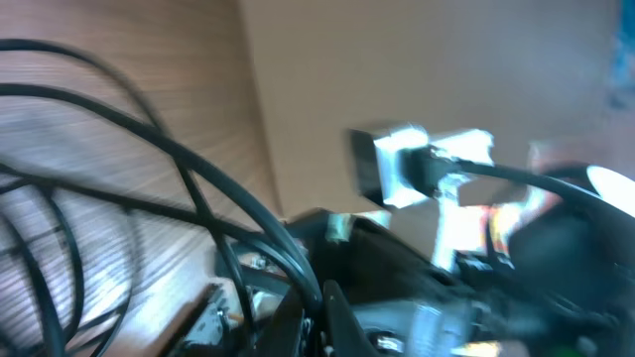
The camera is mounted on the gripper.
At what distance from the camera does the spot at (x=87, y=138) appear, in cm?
36.0 centimetres
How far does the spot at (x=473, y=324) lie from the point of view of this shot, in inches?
6.8 inches
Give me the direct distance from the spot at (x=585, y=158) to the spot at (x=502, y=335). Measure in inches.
30.0 inches
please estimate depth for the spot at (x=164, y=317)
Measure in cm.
45.7 centimetres
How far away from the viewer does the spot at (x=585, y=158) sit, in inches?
28.8 inches
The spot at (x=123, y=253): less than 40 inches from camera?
yes
